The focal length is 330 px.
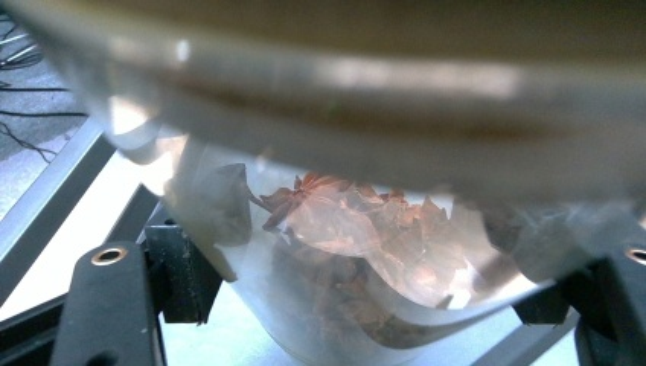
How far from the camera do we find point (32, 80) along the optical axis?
1.335 meters

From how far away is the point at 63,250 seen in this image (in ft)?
0.367

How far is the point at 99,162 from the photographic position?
0.435 feet

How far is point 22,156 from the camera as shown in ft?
3.738

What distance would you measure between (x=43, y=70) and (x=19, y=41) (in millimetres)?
274

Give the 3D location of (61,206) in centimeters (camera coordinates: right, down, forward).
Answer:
(-10.1, 0.9, 12.7)

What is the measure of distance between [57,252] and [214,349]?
0.218 ft

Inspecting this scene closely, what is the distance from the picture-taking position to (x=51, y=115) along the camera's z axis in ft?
4.059

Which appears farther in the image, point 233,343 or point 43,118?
point 43,118

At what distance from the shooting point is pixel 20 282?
0.383ft

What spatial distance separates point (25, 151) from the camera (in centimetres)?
115.0

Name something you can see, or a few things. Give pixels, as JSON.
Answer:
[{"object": "clear jar", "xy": [343, 252]}]

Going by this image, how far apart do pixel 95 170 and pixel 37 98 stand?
156.5 centimetres

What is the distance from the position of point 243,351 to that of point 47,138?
1438 millimetres

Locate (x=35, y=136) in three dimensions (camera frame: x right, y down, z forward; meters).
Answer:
(-1.033, -0.166, 1.182)

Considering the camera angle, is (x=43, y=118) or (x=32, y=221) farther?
(x=43, y=118)

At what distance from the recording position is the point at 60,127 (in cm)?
120.5
